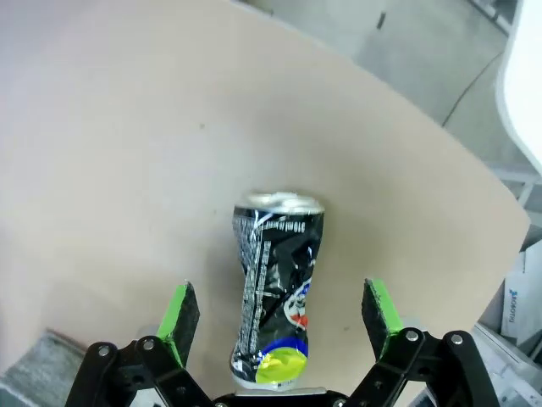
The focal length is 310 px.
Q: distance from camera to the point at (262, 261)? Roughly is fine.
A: 17 cm.
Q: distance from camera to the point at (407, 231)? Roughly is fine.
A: 22 cm.
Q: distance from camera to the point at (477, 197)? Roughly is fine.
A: 22 cm.
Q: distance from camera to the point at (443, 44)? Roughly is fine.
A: 103 cm.
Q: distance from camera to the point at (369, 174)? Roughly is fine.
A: 22 cm.
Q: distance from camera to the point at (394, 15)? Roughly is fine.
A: 101 cm.
